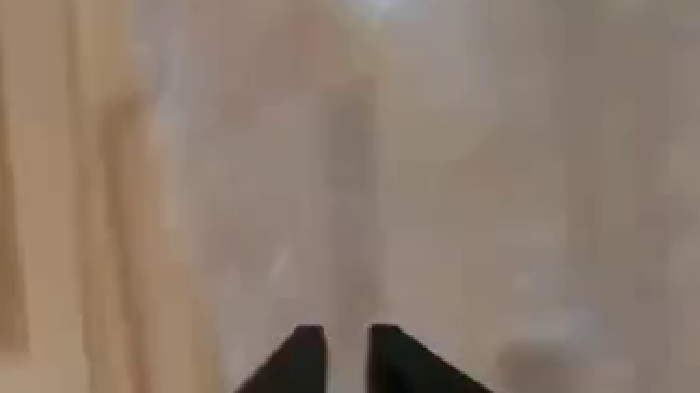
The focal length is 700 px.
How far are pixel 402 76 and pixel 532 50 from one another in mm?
48

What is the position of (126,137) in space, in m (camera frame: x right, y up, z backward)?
(-0.099, 0.026, -0.305)

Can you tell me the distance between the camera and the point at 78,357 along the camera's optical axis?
1.039ft

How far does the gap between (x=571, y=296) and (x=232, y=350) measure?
0.462ft

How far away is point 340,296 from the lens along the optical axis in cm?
28.8

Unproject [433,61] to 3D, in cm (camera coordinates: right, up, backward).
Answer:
(3.1, 5.1, -27.5)

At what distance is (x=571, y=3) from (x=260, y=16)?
118 millimetres

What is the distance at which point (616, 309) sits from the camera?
26.6 centimetres

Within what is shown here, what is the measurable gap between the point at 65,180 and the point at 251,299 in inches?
4.08

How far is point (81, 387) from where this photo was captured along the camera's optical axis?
1.042ft

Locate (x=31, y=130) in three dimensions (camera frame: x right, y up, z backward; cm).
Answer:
(-14.8, 3.1, -31.5)

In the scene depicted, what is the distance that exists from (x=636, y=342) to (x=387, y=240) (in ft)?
0.325

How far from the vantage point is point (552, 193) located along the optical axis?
0.268 meters

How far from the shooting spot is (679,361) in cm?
26.2

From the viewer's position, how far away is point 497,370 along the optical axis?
0.906 ft

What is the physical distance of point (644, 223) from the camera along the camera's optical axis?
0.860ft

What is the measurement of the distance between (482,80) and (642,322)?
0.107 meters

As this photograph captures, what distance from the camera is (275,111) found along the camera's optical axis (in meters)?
0.289
